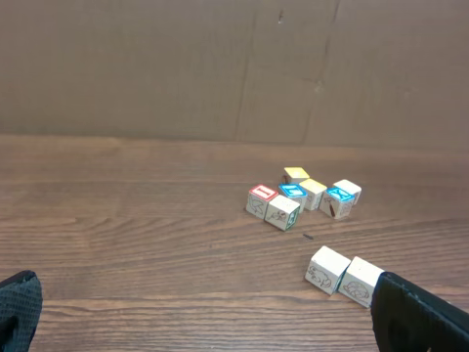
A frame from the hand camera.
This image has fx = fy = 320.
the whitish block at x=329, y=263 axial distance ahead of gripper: 17 cm
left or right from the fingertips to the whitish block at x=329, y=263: Right
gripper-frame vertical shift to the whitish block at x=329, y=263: Down: 14 cm
